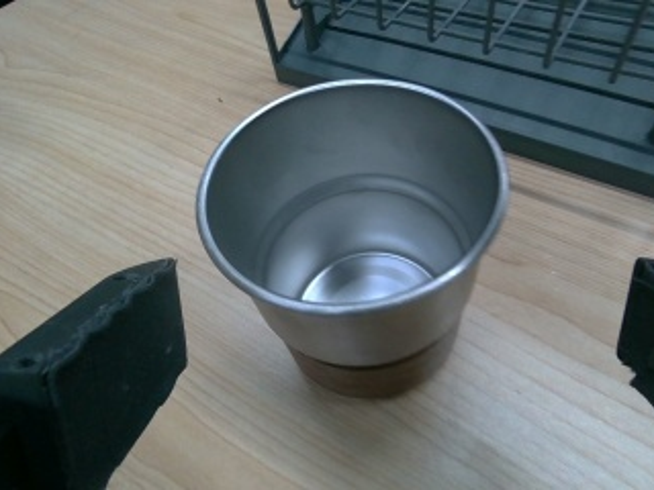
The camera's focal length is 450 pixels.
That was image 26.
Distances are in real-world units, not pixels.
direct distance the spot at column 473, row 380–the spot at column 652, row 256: 95 mm
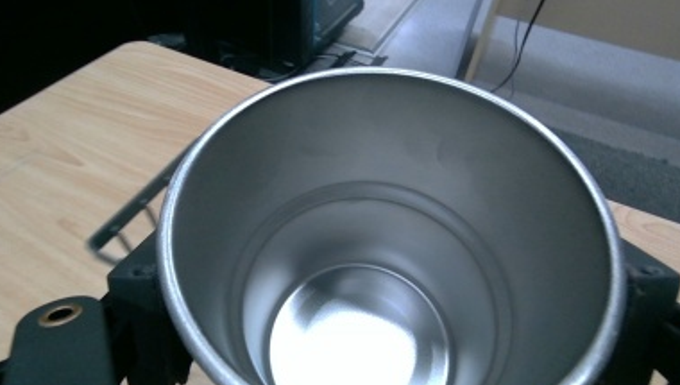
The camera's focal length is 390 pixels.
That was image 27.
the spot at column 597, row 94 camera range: 1576 mm
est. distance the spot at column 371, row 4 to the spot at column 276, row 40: 749 mm
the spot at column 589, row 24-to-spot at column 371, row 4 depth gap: 842 mm
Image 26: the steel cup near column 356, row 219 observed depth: 172 mm
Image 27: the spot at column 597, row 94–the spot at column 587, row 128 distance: 245 mm
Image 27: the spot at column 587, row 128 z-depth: 1438 mm
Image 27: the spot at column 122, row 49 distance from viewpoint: 484 mm
